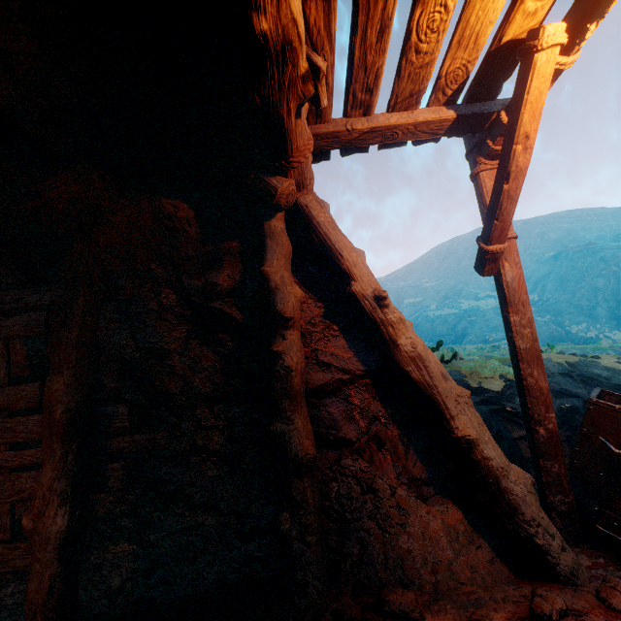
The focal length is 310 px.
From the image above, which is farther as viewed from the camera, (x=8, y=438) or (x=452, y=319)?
(x=452, y=319)

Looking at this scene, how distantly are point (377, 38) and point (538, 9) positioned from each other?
1.28 meters

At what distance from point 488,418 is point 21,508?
5.79 metres

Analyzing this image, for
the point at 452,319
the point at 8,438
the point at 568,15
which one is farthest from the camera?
the point at 452,319

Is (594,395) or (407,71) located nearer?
(407,71)

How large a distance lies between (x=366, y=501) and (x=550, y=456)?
1.96 meters

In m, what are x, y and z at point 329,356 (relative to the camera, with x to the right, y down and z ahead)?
(0.20, 0.49, 3.30)

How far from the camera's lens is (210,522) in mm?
3125

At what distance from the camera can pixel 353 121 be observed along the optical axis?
3240 mm

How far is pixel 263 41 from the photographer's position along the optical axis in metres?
1.92

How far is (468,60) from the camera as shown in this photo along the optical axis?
282 cm

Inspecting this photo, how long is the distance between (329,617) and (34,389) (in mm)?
3234

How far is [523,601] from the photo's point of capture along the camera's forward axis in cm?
231

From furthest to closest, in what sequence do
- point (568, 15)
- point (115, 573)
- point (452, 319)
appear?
point (452, 319), point (115, 573), point (568, 15)

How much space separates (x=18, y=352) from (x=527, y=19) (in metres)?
5.92

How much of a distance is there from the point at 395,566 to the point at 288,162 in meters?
3.71

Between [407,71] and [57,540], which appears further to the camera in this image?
[407,71]

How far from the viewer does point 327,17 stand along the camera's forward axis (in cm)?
233

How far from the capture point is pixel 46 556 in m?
2.37

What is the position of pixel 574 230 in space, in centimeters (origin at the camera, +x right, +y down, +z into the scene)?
(5743, -1739, 6744)

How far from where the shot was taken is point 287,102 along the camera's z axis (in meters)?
2.40

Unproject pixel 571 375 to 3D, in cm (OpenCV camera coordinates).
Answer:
(474, 119, 563)

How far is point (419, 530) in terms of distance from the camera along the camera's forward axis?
274 centimetres
